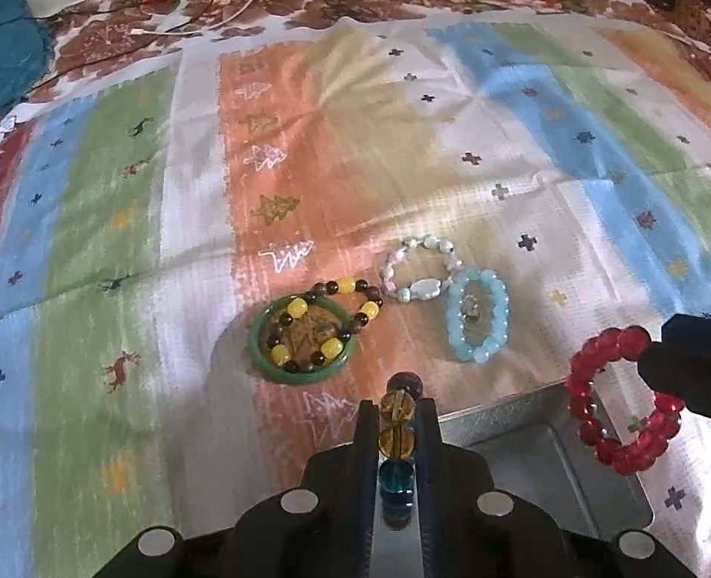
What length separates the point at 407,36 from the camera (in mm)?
600

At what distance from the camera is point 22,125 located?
534mm

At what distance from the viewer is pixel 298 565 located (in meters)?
0.065

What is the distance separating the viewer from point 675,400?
4.75 inches

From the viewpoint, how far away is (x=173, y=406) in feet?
0.934

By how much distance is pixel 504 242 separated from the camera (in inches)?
14.27

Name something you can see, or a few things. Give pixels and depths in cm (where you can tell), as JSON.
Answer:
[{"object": "red bead bracelet", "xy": [620, 403]}, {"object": "white bead bracelet", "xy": [421, 279]}, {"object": "light blue bead bracelet", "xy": [477, 317]}, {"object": "striped cloth", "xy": [238, 171], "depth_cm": 42.6}, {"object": "yellow-and-brown bead bracelet", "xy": [313, 332]}]

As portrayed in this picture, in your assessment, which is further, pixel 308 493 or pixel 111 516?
pixel 111 516

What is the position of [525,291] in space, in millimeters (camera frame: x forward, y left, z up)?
(334, -130, -1)

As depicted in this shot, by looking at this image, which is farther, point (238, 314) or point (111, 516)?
point (238, 314)

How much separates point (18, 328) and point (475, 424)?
0.377m

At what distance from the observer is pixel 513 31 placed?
63.0cm

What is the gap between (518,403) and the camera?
223mm

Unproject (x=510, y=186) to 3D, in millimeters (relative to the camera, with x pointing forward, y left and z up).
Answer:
(396, -140, 95)

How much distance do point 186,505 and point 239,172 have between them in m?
0.302

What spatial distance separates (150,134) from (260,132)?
0.452 feet

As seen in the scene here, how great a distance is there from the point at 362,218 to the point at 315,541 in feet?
1.070

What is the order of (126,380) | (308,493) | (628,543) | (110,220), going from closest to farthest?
(628,543) < (308,493) < (126,380) < (110,220)
